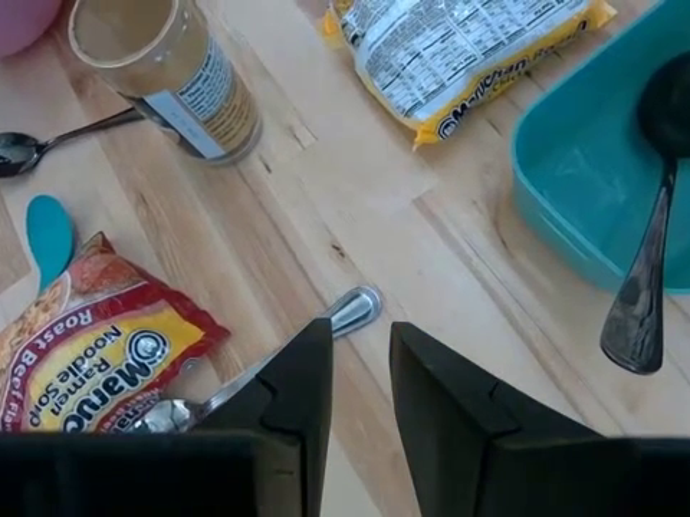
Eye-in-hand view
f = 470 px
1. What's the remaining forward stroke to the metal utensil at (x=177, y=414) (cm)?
12.0 cm in the pointing direction.
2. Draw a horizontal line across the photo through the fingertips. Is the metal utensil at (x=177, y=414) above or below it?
The metal utensil at (x=177, y=414) appears below the fingertips in the photo.
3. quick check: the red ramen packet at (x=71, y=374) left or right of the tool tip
Left, as far as I can tell.
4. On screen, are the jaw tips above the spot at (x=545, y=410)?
Yes.
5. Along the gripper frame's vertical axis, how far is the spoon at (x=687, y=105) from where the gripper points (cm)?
The gripper's vertical error to the spoon at (x=687, y=105), expressed in its own frame, is 4.8 cm up.
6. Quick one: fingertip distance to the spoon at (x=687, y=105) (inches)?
9.0 in from the fingertips.
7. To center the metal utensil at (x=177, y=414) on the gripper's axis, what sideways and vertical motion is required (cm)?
It's 9.1 cm to the left and 11.8 cm down.
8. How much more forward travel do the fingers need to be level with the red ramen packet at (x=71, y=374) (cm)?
11.4 cm more.
